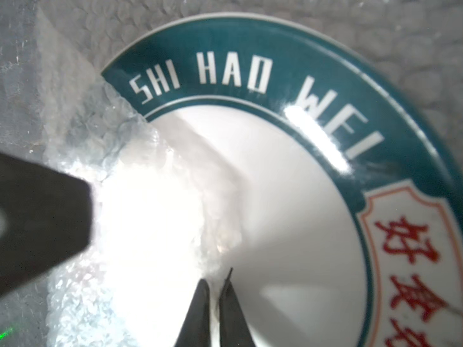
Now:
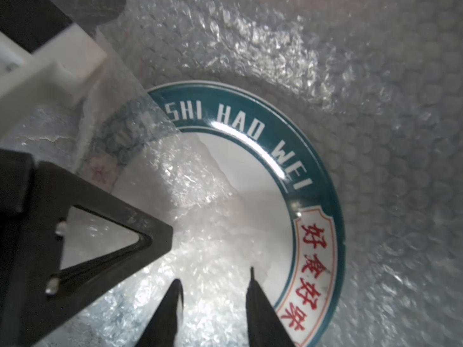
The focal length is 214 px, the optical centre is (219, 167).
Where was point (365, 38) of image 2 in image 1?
out of view
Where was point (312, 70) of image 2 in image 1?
out of view
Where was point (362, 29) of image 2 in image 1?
out of view
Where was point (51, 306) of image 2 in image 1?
moved
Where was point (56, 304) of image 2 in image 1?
moved
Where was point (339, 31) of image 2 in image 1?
out of view
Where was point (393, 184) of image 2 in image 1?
out of view
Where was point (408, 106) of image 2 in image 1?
out of view
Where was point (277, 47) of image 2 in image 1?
out of view
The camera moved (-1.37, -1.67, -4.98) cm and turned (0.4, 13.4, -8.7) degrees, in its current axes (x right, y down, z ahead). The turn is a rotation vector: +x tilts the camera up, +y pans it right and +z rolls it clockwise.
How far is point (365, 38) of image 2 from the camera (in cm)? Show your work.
In image 1: out of view, so can't triangulate
Depth ≈ 12.2 cm
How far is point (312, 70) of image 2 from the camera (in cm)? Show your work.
In image 1: out of view, so can't triangulate
Depth ≈ 12.9 cm
